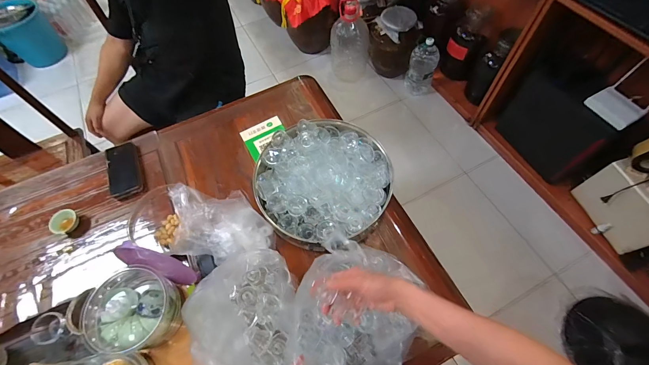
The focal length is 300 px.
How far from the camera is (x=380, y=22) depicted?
1.570m

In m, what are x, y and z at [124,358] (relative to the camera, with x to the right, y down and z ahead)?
(-0.381, 0.335, 0.575)

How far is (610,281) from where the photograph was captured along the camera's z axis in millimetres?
1216

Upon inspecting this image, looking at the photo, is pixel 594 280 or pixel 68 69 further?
pixel 68 69

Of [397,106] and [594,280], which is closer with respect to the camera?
[594,280]

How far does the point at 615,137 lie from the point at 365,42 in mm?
1171

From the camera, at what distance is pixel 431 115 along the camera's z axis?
5.350ft

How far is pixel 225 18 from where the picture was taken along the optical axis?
3.402ft

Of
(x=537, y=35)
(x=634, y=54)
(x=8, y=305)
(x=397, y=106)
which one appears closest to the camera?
(x=8, y=305)

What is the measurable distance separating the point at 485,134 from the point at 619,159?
52.2cm

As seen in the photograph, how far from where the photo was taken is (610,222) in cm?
120.4

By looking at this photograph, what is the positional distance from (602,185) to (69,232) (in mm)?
1786

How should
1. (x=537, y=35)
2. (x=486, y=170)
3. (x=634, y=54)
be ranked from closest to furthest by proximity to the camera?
(x=634, y=54) < (x=537, y=35) < (x=486, y=170)

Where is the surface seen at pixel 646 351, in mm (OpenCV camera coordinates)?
(1162, 610, 1087)

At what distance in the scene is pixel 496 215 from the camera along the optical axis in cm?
143.9

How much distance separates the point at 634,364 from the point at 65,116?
287.4cm

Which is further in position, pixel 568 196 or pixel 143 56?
pixel 568 196

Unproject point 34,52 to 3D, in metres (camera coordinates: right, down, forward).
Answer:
(-1.856, -0.830, 1.930)

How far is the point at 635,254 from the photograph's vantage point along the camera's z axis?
1.202 m

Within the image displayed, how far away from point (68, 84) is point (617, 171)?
2.878 metres

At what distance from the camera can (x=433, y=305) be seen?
423 millimetres

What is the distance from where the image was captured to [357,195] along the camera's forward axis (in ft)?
2.193

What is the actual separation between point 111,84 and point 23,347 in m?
0.880
